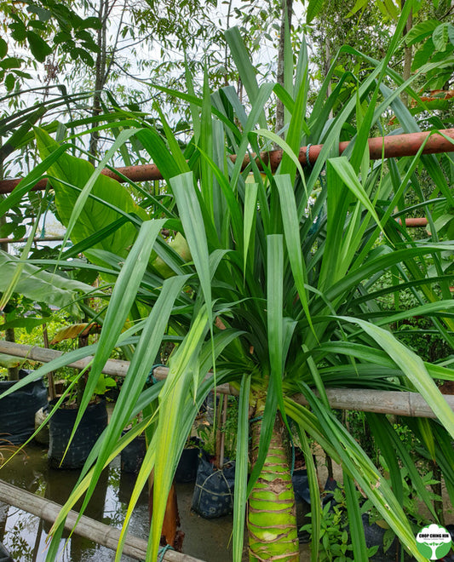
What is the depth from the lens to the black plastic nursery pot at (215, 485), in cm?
196.4
